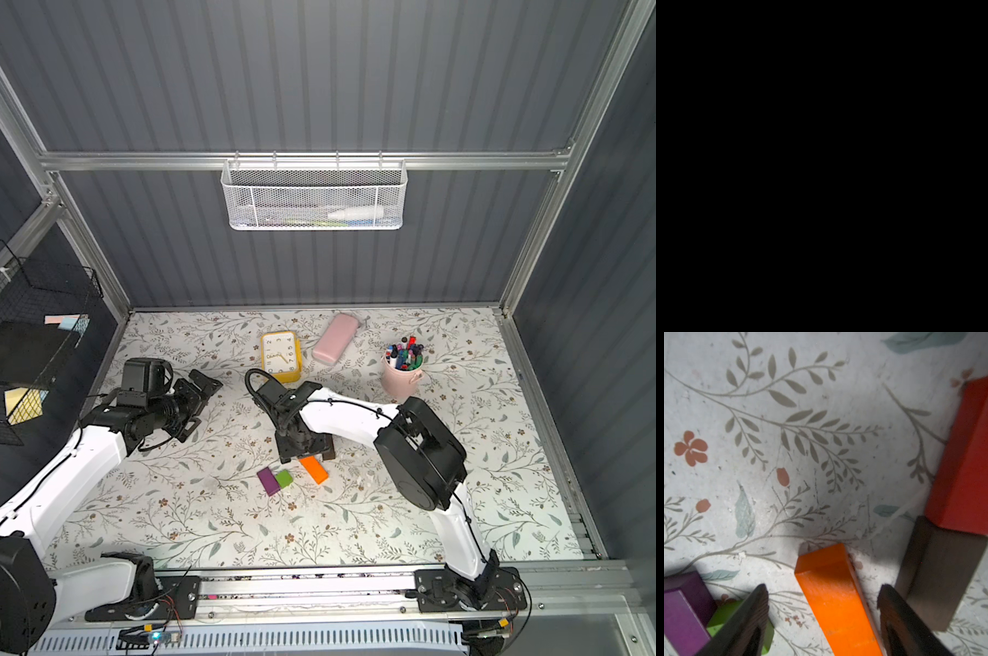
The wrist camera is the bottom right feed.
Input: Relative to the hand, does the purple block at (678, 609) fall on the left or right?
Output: Aligning the TCP with the purple block at (678, 609) requires a shift to the left.
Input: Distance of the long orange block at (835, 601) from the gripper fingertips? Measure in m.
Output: The distance separating the long orange block at (835, 601) from the fingertips is 0.010 m.
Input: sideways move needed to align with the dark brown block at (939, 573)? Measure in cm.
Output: The lateral move that lines the hand up with the dark brown block at (939, 573) is 5.7 cm to the right.
